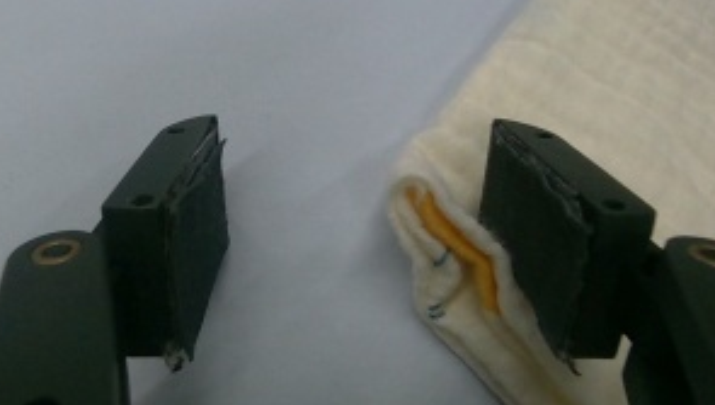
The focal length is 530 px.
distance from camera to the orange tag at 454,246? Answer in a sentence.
It's 9.3 centimeters away.
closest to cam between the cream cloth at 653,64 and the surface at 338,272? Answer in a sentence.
The nearer one is the surface at 338,272.
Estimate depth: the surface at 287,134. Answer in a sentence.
That's 11.8 centimeters.
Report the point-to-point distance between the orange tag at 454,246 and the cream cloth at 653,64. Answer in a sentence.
I get 9.1 centimeters.
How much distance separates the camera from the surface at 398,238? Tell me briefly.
Close to 10.3 centimeters.
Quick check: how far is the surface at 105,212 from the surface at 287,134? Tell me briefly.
Looks like 5.5 centimeters.
